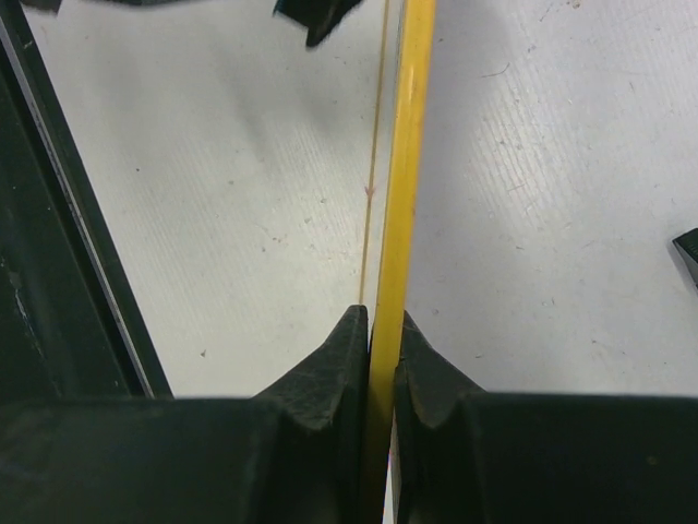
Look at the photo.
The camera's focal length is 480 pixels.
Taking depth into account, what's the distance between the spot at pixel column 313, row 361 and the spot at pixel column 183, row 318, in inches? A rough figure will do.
11 inches
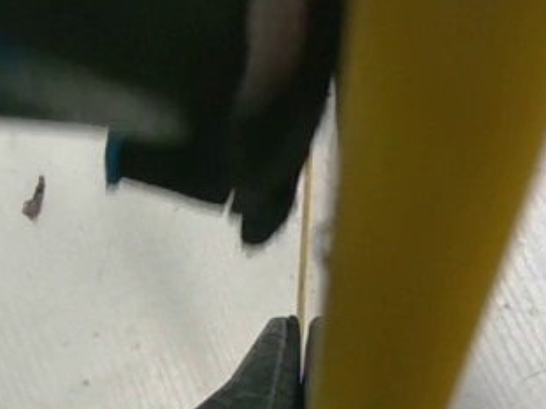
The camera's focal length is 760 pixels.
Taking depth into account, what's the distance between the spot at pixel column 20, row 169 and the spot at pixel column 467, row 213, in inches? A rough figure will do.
13 inches
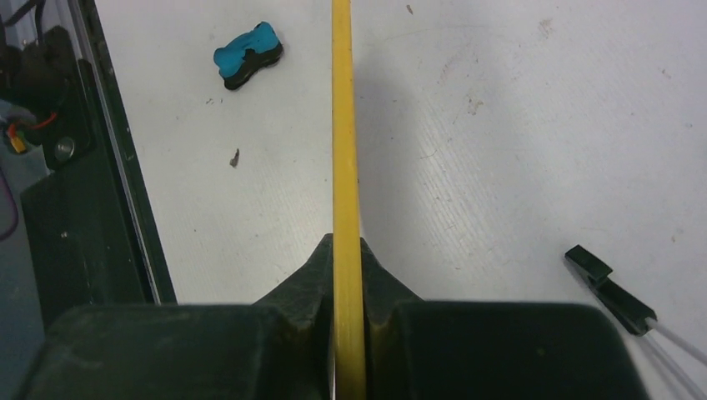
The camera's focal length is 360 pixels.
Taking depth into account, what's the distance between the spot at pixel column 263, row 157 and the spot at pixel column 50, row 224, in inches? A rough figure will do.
11 inches
